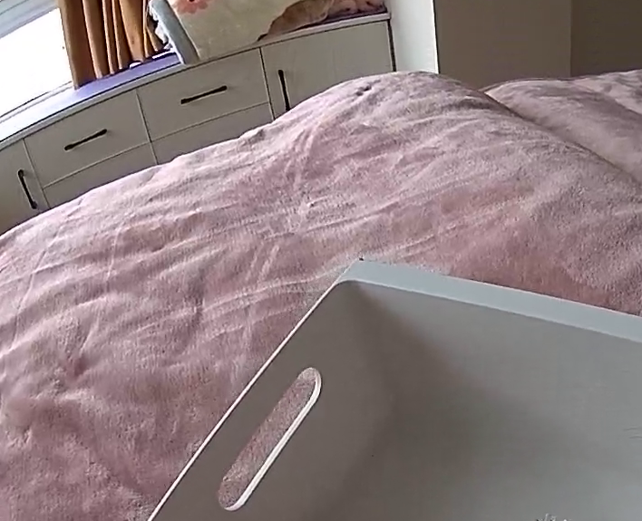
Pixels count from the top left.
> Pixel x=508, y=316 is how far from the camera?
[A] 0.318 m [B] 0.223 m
B
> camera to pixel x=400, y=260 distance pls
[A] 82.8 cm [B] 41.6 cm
B
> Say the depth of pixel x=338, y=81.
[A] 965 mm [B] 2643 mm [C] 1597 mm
C
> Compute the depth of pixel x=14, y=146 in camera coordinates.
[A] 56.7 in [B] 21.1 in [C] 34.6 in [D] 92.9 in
A
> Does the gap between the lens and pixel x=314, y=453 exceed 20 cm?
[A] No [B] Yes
B
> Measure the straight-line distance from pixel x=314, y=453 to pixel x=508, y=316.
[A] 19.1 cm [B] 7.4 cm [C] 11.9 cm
C
